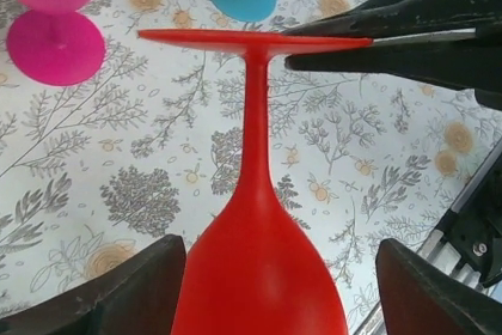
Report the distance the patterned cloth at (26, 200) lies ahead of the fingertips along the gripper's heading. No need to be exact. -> 133 mm.
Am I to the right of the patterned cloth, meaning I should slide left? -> Yes.
